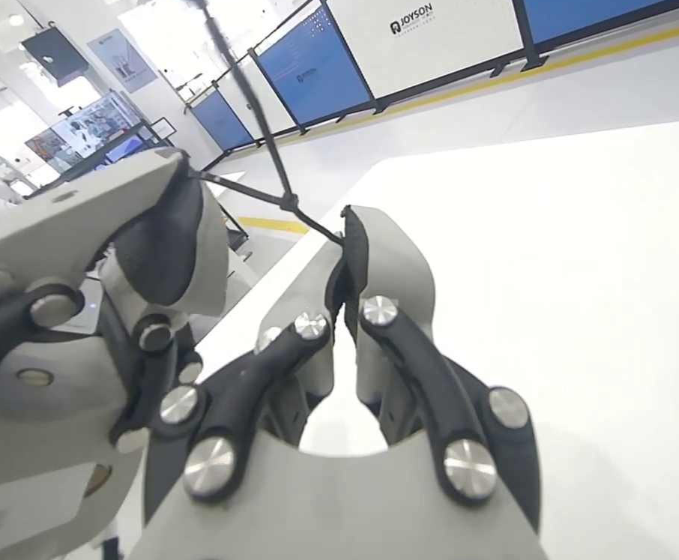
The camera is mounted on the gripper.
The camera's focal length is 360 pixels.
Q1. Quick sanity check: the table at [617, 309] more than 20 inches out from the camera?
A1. No.

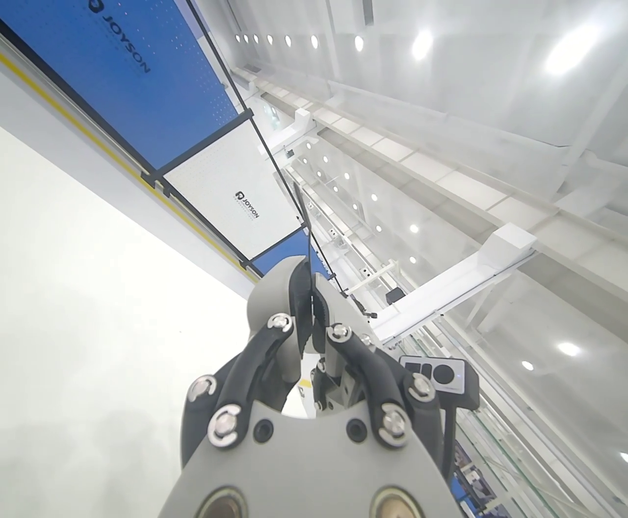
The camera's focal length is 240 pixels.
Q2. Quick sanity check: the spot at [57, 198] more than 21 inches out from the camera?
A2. No.

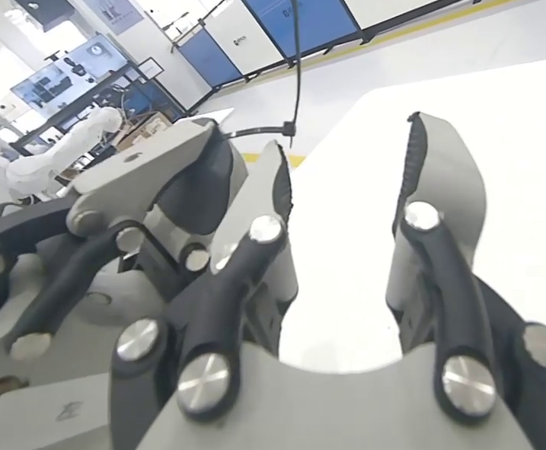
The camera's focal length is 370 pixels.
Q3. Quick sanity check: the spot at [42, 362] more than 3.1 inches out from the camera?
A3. Yes.

